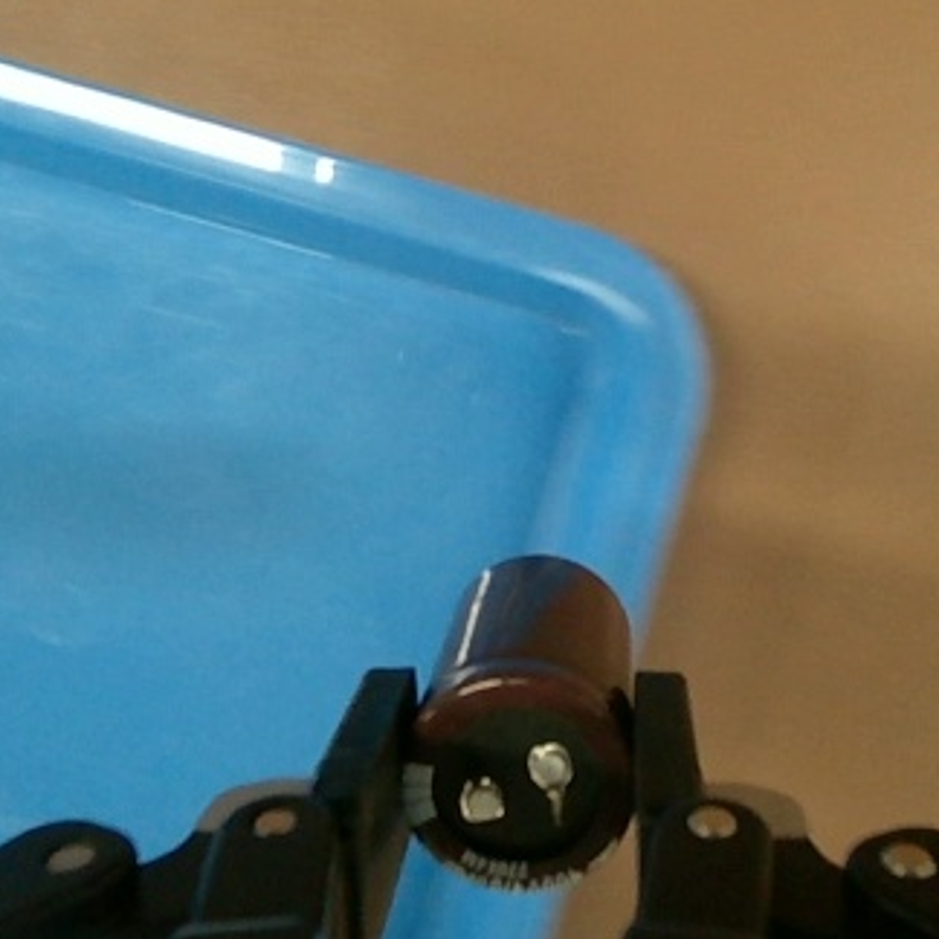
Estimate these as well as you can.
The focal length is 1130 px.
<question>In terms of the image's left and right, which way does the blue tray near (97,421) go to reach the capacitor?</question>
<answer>Right.</answer>
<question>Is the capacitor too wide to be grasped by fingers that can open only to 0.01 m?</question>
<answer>Yes.</answer>
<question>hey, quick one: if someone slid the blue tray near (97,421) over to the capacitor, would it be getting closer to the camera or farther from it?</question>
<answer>Closer.</answer>
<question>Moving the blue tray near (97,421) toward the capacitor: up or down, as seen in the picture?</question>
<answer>Down.</answer>
